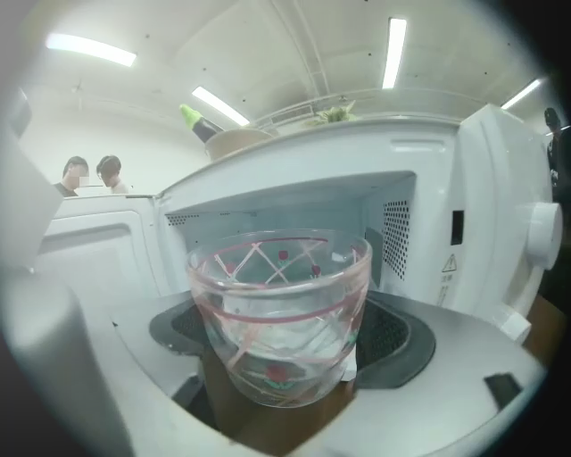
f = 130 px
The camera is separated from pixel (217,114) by 2.34 m.
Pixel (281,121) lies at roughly 2.47 m from the camera.
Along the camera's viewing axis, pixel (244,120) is 2.19 m out.
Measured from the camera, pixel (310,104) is 2.10 m away.
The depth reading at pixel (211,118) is 2.39 m.
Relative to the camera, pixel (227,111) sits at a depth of 1.81 m.
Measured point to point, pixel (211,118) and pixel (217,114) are 0.17 m apart.
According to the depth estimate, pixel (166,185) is 2.18 m from the camera.
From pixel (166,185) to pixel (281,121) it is 2.76 m.
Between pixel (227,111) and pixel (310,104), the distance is 1.59 m.
